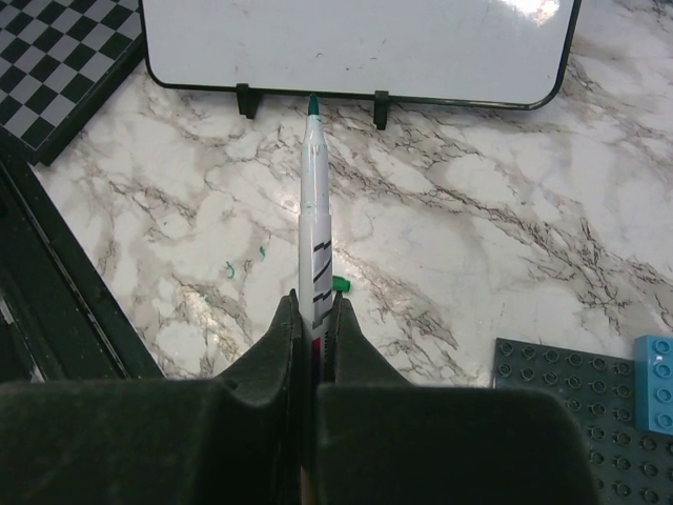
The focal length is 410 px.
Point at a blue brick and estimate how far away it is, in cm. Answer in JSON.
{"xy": [653, 347], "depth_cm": 28.2}
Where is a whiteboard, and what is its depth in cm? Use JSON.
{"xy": [485, 52], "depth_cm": 35.8}
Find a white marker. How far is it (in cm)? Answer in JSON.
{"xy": [313, 213], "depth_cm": 12.0}
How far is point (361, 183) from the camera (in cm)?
40.2
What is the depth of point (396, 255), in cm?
37.1
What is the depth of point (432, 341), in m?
0.341
